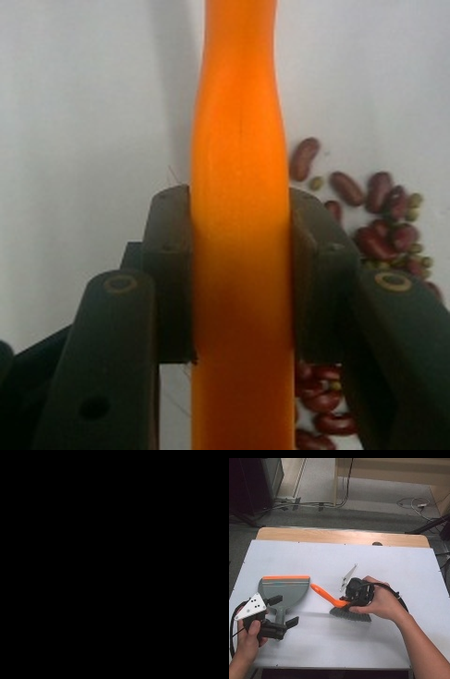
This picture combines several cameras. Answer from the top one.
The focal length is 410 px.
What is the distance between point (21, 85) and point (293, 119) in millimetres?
111

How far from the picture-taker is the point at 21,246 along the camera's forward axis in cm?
15.7

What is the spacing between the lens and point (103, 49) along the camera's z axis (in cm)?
16.2

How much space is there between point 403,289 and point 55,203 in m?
0.132

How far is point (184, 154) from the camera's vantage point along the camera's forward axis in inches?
6.19

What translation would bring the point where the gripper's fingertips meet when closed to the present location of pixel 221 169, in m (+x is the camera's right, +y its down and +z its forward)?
(-0.003, -0.017, -0.032)

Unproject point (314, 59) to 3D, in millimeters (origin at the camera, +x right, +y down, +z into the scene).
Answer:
(34, -64, 158)

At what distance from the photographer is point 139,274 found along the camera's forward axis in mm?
74

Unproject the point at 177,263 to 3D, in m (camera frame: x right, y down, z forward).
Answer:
(-0.009, 0.007, 0.075)

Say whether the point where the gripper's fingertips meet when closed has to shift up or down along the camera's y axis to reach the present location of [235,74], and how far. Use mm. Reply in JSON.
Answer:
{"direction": "up", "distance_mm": 35}

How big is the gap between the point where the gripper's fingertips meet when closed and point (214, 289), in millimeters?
31

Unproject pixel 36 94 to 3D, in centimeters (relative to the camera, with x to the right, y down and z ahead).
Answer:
(-7.7, -5.3, 16.1)

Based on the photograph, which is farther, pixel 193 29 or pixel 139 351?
pixel 193 29

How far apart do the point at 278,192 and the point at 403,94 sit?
0.098m

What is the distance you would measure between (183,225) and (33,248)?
0.099 meters

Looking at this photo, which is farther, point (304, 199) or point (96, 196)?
point (96, 196)

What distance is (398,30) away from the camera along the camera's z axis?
6.18 inches

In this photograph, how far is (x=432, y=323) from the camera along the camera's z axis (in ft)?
0.206

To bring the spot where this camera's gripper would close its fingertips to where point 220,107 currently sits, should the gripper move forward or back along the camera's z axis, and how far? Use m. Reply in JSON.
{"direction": "back", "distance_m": 0.033}

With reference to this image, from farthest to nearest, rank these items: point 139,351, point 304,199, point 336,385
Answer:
1. point 336,385
2. point 304,199
3. point 139,351

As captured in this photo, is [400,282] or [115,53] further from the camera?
[115,53]

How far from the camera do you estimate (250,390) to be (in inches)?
3.22

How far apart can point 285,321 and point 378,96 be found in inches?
4.26

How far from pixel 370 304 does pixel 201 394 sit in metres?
0.039

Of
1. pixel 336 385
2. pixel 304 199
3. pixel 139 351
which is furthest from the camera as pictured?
pixel 336 385

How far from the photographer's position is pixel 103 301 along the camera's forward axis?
6.7 centimetres

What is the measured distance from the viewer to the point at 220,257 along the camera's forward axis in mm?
83
